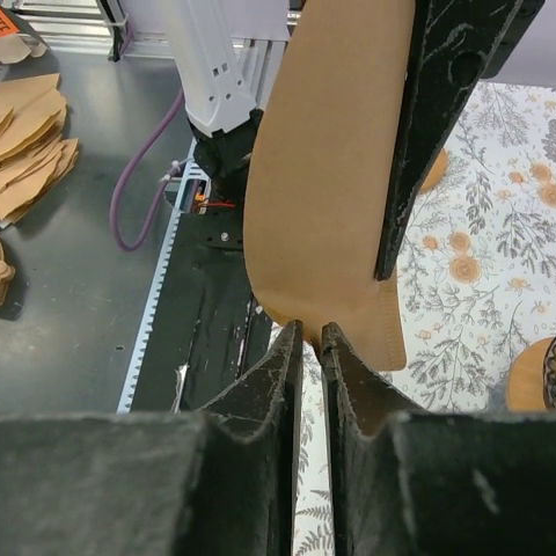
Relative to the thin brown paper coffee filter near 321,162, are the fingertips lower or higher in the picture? In the picture, the fingertips appear lower than the thin brown paper coffee filter near 321,162.
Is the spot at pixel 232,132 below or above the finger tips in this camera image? In the camera image, the spot at pixel 232,132 is above the finger tips.
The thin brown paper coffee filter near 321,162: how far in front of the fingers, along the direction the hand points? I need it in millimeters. Around 20 mm forward.
